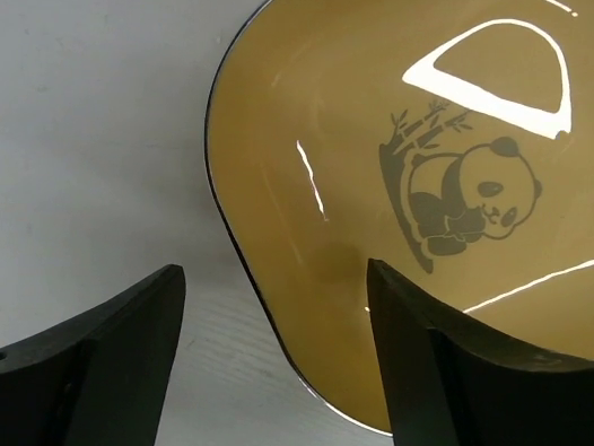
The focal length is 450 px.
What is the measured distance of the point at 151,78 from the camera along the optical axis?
0.15 meters

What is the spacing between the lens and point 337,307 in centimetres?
16.5

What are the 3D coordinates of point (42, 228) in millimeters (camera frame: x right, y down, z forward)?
(-98, 2, 170)

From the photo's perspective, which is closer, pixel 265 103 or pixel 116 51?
pixel 265 103

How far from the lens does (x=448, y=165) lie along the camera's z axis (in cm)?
15.3

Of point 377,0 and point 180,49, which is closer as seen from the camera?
point 377,0

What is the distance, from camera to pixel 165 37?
0.15 meters

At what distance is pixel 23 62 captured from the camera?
0.16m

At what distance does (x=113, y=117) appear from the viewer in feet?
0.52

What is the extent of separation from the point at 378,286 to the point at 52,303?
0.13m

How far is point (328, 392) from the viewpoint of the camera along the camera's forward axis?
14.0cm

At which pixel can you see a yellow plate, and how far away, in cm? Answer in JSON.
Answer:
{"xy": [412, 156], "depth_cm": 15.3}

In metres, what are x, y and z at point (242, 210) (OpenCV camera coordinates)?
(-0.017, -0.004, 0.134)

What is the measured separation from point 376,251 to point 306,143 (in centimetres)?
4.6

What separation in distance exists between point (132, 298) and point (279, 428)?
10.4 cm

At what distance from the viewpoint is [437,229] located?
15.9 cm

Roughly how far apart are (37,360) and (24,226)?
11.9cm
